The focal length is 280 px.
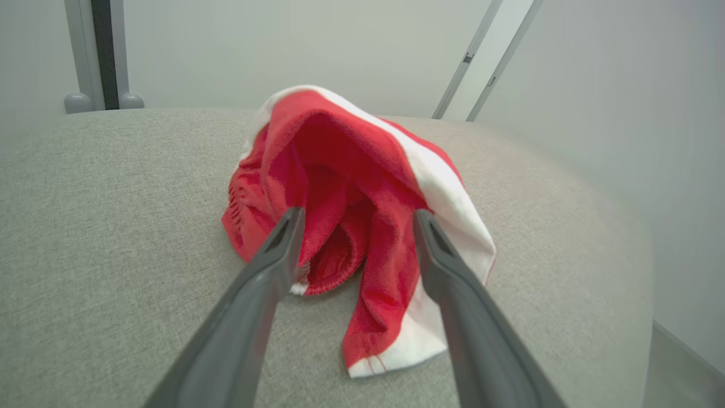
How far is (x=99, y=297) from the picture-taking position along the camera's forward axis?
0.441 feet

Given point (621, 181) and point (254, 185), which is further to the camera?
point (621, 181)

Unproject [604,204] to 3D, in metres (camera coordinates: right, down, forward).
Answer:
(0.473, 0.003, 0.520)

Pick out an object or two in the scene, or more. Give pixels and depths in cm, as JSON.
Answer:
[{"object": "seat", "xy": [113, 215], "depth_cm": 17.4}]

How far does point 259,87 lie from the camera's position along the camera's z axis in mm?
644

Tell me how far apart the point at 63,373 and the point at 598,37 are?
1.197m

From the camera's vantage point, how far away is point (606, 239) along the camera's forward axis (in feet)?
1.277

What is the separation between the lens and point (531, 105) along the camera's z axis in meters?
0.951

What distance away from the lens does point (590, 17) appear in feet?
2.572

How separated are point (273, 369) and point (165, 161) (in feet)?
0.630

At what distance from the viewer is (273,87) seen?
66.2 cm

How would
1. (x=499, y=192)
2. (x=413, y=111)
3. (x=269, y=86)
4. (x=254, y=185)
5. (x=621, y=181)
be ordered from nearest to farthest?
1. (x=254, y=185)
2. (x=499, y=192)
3. (x=269, y=86)
4. (x=621, y=181)
5. (x=413, y=111)

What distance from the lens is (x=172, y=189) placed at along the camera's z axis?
203 millimetres

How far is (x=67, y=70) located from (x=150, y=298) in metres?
0.532

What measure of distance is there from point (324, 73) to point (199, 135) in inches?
20.94

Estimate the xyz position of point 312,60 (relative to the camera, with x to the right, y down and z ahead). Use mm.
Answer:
(-117, -352, 681)

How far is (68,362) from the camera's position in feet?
0.368

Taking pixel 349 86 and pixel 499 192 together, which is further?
pixel 349 86
